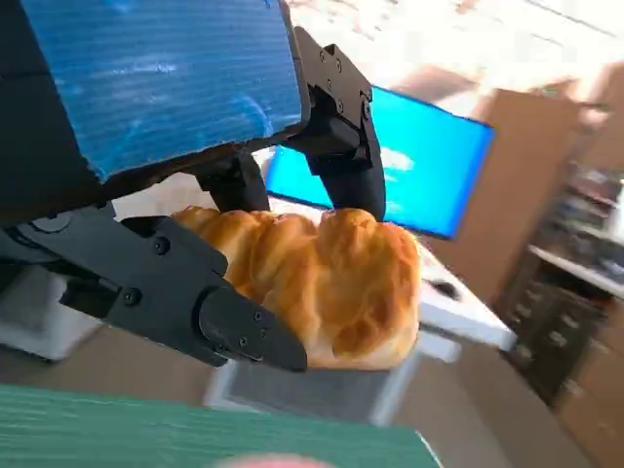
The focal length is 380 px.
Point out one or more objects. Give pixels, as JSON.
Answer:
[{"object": "roll", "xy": [313, 282]}]

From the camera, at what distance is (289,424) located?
44.6 cm

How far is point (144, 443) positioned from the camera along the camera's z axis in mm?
352

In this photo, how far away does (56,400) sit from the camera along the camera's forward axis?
0.361m

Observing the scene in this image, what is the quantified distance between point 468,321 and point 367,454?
594 mm

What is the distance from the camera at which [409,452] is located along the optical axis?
476mm

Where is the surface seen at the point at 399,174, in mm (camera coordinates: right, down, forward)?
(232, -164, 1005)

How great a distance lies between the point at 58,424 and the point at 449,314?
828mm

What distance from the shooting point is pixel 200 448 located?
36.9 cm

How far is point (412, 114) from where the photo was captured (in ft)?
3.207

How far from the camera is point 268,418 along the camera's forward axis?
17.44 inches

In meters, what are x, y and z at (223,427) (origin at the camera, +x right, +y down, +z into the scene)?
(-0.093, 0.204, 0.405)

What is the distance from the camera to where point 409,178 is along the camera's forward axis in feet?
3.308
